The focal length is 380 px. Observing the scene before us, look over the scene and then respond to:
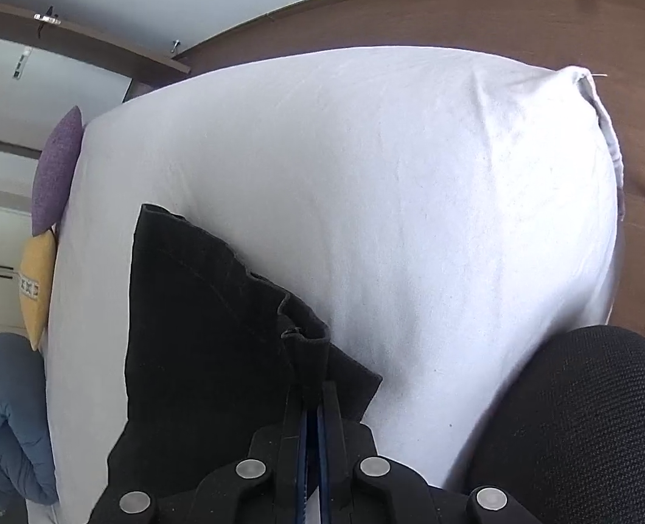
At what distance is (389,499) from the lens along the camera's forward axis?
6.5 cm

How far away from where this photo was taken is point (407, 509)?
0.061 meters

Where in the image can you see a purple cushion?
[57,172]

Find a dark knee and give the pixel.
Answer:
(608, 452)

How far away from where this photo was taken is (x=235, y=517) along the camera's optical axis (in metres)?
0.059

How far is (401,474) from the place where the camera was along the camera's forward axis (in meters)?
0.073

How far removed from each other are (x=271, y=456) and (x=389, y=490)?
3.3 centimetres

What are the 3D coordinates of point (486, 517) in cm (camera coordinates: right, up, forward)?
(3.4, -5.0, 5.7)

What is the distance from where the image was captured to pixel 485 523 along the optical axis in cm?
5.5

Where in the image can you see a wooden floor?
[443, 8]

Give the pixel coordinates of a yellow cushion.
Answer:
[39,288]

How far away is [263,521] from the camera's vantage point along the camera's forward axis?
0.064 m

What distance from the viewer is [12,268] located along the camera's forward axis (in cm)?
231.1

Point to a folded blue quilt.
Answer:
(2, 422)

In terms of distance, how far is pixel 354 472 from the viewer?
7.5 centimetres

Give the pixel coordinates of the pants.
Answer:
[200, 342]

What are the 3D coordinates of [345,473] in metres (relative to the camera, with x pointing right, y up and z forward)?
(0.006, -0.049, 0.077)
